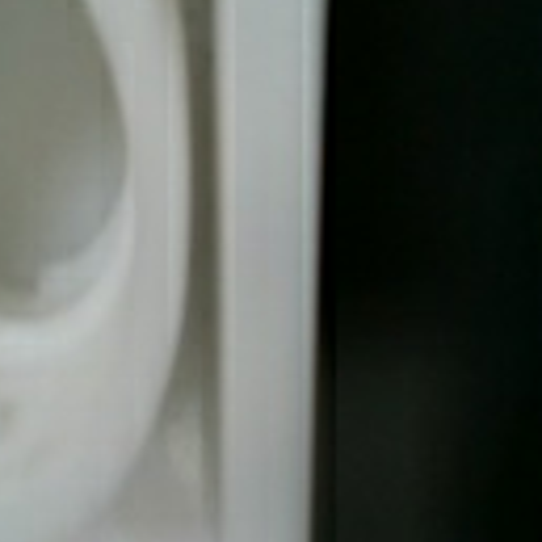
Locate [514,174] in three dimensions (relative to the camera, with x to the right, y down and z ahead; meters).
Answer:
(0.028, -0.006, 0.081)

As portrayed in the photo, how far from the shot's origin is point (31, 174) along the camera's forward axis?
0.07 m

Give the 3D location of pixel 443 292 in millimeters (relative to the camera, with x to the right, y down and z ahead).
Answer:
(21, 2, 83)

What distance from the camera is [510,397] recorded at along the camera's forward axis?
87 mm

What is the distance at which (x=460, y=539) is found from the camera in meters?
0.09

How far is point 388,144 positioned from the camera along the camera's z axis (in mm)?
79

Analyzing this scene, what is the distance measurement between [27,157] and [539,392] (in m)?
0.07

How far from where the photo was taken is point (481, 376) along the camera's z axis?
8.6cm

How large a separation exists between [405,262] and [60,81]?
1.65 inches

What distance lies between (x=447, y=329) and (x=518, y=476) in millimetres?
16

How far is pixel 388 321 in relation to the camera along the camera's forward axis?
0.273ft

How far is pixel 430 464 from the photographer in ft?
0.29

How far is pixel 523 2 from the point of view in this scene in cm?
7.7

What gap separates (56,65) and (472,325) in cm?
5.2

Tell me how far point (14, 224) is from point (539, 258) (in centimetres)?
6.2

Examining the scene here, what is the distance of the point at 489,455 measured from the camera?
0.291 feet

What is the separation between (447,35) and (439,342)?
2.1 centimetres

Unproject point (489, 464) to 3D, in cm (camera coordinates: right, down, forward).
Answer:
(2.8, 1.4, 8.9)
